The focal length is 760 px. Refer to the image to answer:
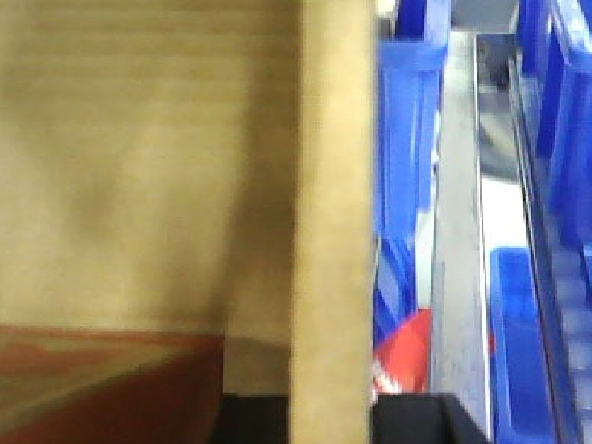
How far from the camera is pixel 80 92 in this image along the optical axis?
26.0cm

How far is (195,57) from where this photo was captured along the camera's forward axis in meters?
0.262

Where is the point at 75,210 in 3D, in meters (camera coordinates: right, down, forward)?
(-0.073, -0.004, 0.258)

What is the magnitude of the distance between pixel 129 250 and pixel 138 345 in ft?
0.123

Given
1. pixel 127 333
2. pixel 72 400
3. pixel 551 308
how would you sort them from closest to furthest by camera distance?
1. pixel 72 400
2. pixel 127 333
3. pixel 551 308

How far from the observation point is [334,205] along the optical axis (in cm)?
7.5

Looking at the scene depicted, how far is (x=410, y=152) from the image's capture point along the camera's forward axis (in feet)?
2.089

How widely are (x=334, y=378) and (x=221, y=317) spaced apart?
187 mm

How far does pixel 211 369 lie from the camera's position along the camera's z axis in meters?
0.256

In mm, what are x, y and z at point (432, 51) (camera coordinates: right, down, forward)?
(101, -126, 558)

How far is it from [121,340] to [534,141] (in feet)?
1.919

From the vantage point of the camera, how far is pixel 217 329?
0.846ft

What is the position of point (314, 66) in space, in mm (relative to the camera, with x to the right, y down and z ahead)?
(2, -16, 76)

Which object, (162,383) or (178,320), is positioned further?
(178,320)

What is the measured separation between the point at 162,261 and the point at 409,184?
446mm

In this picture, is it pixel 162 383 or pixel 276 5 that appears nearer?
pixel 162 383

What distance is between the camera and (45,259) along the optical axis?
0.260 metres

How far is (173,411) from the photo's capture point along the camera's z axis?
0.212m

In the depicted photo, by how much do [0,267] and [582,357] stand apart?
41.6cm

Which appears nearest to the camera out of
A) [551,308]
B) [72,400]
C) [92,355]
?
[72,400]

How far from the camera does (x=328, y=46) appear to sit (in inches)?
2.99
